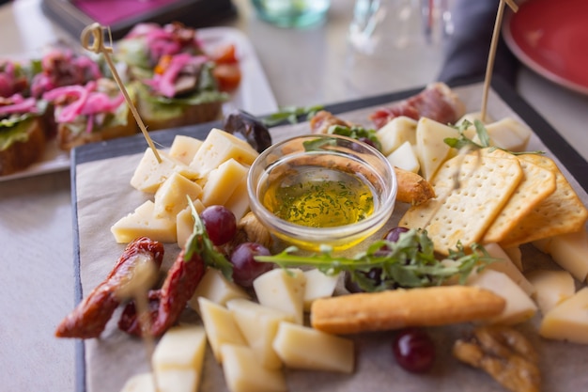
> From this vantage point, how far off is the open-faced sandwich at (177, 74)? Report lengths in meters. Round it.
0.57 meters
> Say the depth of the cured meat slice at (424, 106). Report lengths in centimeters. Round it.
49 centimeters
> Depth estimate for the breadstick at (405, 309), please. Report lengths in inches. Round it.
14 inches
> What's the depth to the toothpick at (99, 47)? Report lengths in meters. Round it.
0.40 meters
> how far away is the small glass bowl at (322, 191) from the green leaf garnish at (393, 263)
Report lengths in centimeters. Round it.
6 centimeters
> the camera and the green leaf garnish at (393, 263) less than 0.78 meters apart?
yes
